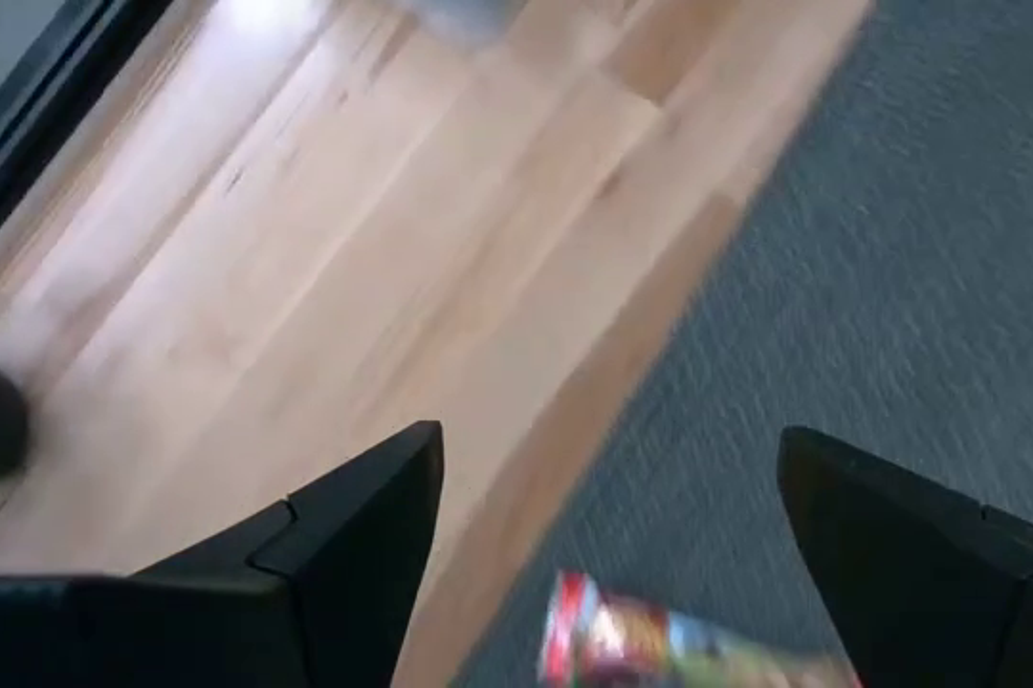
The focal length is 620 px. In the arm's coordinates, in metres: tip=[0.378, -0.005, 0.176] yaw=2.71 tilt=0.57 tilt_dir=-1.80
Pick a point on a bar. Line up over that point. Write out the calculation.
Bar: pixel (620, 635)
Spot straight below the gripper: (642, 470)
Offset right in the picture: about -0.010 m
Offset up in the picture: about -0.066 m
Picture right, in the arm's axes = (cos(yaw), sin(yaw)) = (cos(2.71), sin(2.71)) = (-0.908, 0.418)
Picture up, in the arm's axes = (-sin(yaw), cos(yaw)) = (-0.418, -0.908)
Move = offset right * picture right + offset up * picture up = -0.010 * (-0.908, 0.418) + (-0.066) * (-0.418, -0.908) = (0.037, 0.056) m
Target = tip + move = (0.378, -0.005) + (0.037, 0.056) = (0.415, 0.051) m
Distance to move = sqrt(0.037^2 + 0.056^2) = 0.067 m
Lined up to begin with (within 0.02 m)? 0.067 >= 0.02, so no
